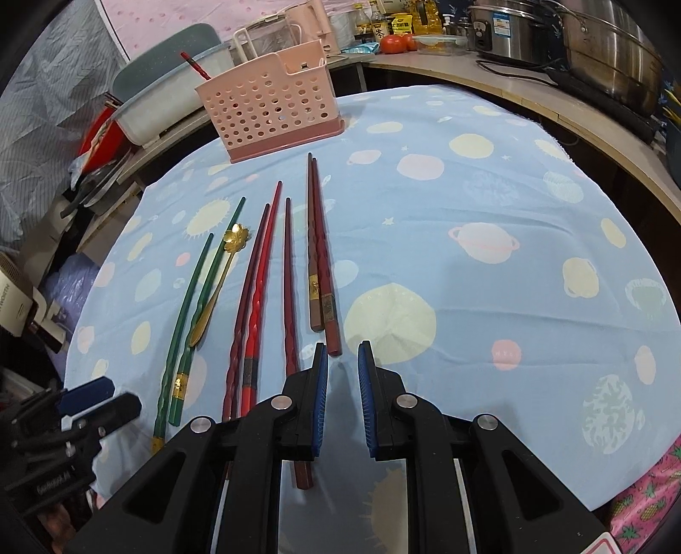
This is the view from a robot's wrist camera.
The depth of the table at (489, 204) is 7 inches.
The depth at the spot at (461, 87) is 15 inches.
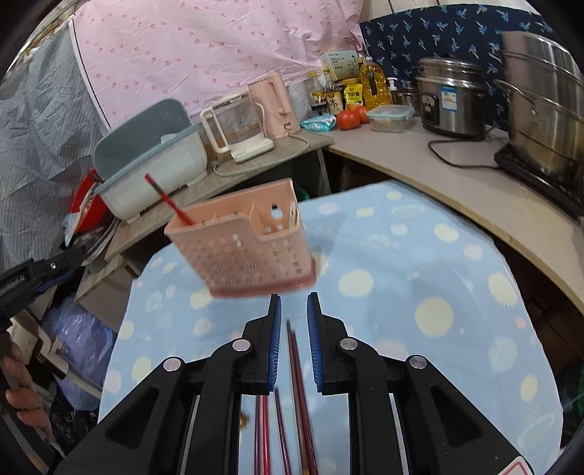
The depth of the spot at (290, 141) is 28 inches.
The depth at the bench at (420, 278) is 11 inches.
